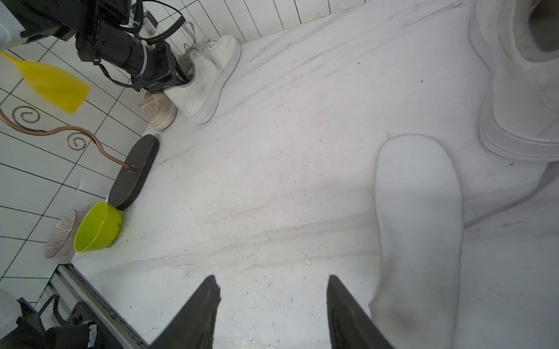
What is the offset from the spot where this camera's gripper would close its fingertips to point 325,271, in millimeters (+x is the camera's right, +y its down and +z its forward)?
(67, 64, 151)

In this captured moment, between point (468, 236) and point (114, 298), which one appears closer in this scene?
point (468, 236)

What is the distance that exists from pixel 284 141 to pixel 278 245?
0.571ft

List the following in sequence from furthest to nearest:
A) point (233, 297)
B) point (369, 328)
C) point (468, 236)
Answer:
point (233, 297) > point (468, 236) > point (369, 328)

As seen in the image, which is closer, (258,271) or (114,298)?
(258,271)

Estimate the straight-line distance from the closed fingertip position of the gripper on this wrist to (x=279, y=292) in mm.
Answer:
192

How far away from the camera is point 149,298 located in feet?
1.18

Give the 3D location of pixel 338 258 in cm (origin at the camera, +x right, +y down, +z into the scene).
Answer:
(8.3, 9.8, 24.6)

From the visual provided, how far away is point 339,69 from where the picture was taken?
38.1 cm

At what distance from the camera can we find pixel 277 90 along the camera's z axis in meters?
0.44

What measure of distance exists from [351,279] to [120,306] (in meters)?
0.44

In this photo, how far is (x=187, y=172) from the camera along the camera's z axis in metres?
0.47

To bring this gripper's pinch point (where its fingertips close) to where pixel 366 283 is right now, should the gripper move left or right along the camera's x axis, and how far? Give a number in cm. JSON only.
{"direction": "right", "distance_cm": 10.7}

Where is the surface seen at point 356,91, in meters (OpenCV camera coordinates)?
(0.147, -0.134, 0.340)

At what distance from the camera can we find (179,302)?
326 mm

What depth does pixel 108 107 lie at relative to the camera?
1.990ft

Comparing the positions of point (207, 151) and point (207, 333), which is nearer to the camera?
point (207, 333)

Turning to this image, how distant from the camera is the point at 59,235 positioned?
1.755 feet

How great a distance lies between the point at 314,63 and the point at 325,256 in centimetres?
36.6

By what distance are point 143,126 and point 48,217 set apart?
1.144 ft

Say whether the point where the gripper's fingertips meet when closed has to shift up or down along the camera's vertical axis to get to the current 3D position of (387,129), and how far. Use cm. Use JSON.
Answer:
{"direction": "up", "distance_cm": 11.1}

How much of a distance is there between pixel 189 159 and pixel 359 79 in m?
0.41

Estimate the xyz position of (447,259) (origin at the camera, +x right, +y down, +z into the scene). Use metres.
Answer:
(0.179, 0.082, 0.200)

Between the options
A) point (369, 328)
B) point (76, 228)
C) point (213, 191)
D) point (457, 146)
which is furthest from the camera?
point (76, 228)

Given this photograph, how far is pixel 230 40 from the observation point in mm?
563

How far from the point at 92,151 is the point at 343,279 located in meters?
0.75

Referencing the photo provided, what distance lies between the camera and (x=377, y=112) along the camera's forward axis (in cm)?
30.5
